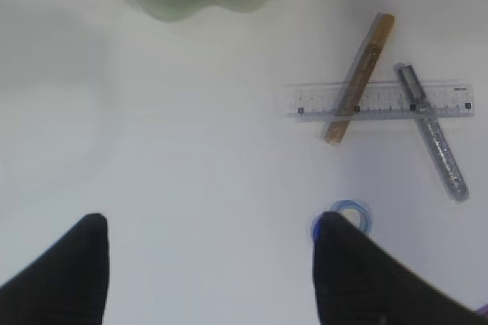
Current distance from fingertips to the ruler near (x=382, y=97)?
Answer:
approx. 35.0 centimetres
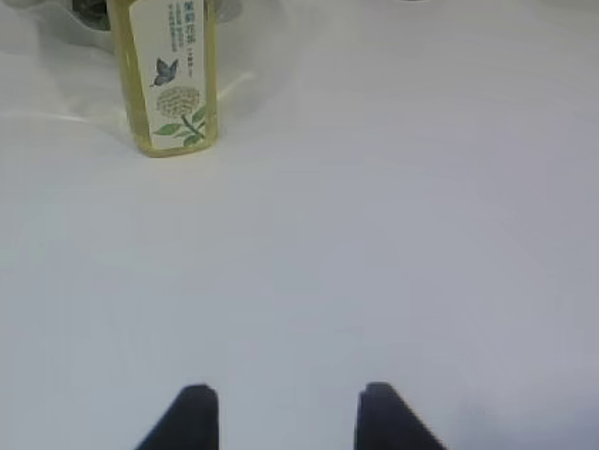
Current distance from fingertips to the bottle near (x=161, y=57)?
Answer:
approx. 34.6 centimetres
